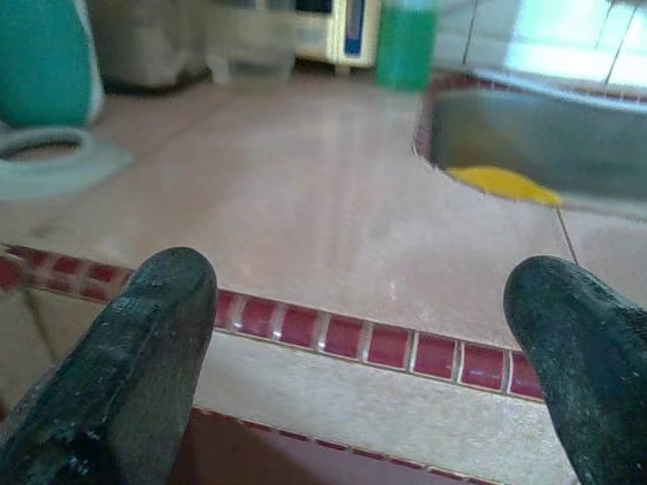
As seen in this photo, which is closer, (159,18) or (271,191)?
(271,191)

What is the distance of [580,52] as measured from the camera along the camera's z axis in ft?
1.98

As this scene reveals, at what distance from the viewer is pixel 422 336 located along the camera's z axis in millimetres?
197

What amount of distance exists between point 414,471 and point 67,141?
0.33 m

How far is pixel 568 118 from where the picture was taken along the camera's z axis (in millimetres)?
566

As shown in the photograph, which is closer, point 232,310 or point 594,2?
point 232,310

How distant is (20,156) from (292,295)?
0.766ft

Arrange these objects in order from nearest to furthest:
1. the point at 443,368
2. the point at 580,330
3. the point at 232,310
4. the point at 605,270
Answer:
1. the point at 580,330
2. the point at 443,368
3. the point at 232,310
4. the point at 605,270

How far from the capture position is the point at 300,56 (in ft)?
1.70

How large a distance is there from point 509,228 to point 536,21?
45.8 centimetres

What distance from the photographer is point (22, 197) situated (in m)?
0.28

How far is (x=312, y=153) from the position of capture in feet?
1.16

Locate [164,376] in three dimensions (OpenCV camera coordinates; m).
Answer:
(-0.025, 0.021, 0.072)

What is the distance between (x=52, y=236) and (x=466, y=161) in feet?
1.62

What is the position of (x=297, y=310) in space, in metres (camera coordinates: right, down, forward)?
(-0.012, 0.031, 0.207)

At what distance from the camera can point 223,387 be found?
0.762 ft

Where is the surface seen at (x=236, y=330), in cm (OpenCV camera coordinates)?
(-3.9, 3.9, 20.7)

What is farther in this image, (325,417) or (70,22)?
(70,22)

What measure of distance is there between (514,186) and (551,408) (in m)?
0.53

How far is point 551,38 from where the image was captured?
60.3cm

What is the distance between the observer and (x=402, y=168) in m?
0.34

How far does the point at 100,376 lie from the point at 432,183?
0.29m

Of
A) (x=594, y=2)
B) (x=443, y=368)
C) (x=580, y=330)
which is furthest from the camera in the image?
(x=594, y=2)
